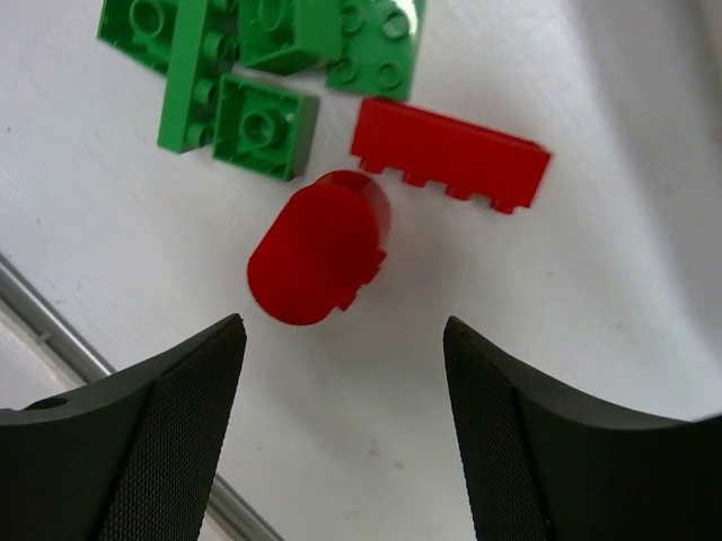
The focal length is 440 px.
**Question:** If a robot asked for the rightmost of the rounded red lego @ 317,254 and the metal rail @ 68,339 picked the rounded red lego @ 317,254, did it make a mistake?
Options: yes | no
**Answer:** no

**Question:** Going to the long red lego @ 451,152 after the rounded red lego @ 317,254, would the gripper head right or left?
Options: left | right
**Answer:** right

**Question:** For a time-of-flight sensor at the lens, would the metal rail @ 68,339 or the rounded red lego @ 317,254 return its echo earlier? Answer the rounded red lego @ 317,254 or the metal rail @ 68,339.
Options: the rounded red lego | the metal rail
**Answer:** the rounded red lego

**Question:** Which direction, left or right, would a camera pan that heads away from the metal rail @ 68,339?
Options: left | right
**Answer:** right

